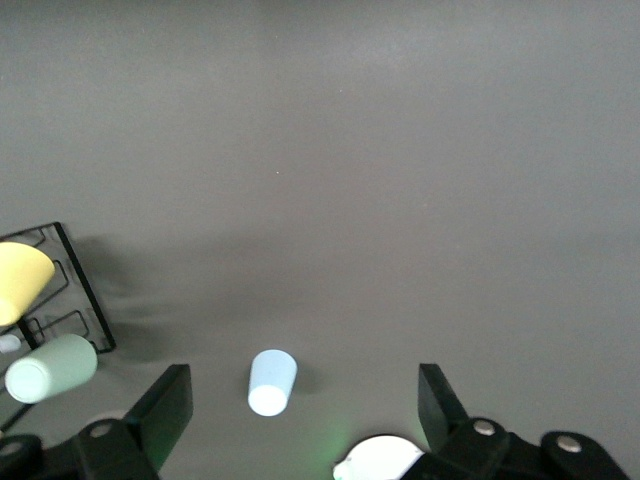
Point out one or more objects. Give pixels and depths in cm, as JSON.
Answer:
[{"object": "holder", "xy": [71, 286], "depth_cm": 61.3}]

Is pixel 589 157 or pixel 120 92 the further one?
pixel 589 157

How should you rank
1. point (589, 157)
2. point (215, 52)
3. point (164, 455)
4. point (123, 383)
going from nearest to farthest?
point (164, 455) → point (215, 52) → point (589, 157) → point (123, 383)

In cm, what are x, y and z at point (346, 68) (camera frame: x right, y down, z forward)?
(3.2, -23.1, 51.5)

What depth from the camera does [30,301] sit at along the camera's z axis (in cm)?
48.6

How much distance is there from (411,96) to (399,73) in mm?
34

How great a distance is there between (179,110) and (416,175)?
345mm

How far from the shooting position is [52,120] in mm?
532

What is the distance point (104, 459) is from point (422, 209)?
0.536 meters

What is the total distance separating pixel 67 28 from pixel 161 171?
209mm

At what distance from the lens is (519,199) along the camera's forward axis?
0.575 metres

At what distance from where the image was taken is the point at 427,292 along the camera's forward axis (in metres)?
0.622

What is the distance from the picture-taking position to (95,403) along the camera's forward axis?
68.6 centimetres

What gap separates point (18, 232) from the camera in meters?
0.578

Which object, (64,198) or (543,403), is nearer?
(64,198)

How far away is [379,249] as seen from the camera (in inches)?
23.54

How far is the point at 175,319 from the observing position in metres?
0.634

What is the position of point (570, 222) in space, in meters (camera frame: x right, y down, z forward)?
(0.379, -0.029, 0.587)
